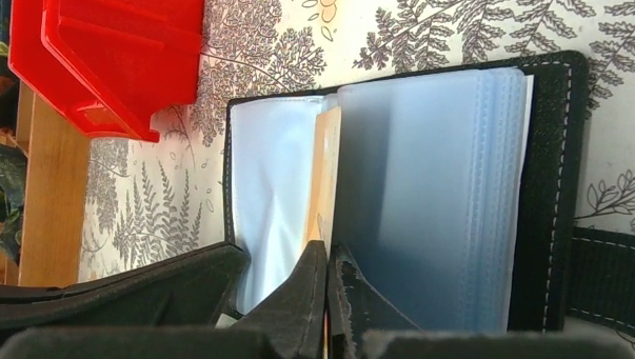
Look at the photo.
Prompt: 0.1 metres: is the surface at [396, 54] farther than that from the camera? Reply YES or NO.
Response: YES.

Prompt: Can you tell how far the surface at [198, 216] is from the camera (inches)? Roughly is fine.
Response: 10 inches.

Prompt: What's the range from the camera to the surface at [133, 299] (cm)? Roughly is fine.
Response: 18 centimetres.

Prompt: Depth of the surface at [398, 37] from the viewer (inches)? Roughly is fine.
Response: 6 inches.

